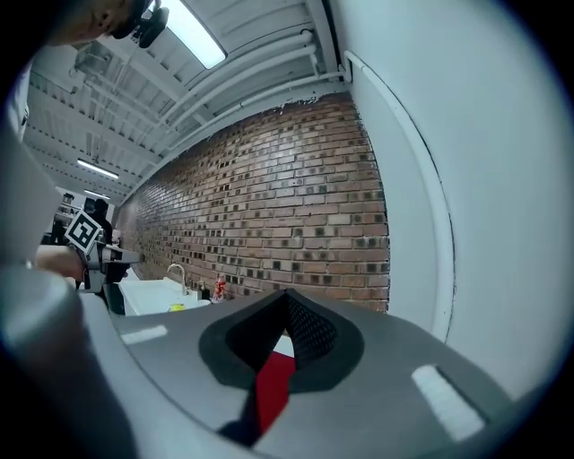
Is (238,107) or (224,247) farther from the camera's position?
(238,107)

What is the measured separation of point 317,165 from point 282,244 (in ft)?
1.65

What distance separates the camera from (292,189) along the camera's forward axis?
2.557 feet

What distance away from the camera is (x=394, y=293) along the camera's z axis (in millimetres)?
461

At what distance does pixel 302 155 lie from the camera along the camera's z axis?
0.80 meters

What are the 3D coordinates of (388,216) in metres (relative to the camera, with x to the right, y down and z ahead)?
(0.486, -0.046, 0.560)

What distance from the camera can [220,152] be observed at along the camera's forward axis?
3.687 feet

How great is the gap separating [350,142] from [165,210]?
2.03m

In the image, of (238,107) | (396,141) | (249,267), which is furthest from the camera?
(238,107)

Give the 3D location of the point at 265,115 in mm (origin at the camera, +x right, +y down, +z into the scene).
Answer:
(-194, -1012, 1025)

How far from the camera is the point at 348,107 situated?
75.9 centimetres

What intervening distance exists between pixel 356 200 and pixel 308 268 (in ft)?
1.40

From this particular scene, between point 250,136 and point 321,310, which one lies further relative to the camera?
point 250,136

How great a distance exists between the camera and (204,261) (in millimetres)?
927

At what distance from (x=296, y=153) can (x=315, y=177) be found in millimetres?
227

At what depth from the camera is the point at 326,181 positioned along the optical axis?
717mm

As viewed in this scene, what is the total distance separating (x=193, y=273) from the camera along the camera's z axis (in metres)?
0.95
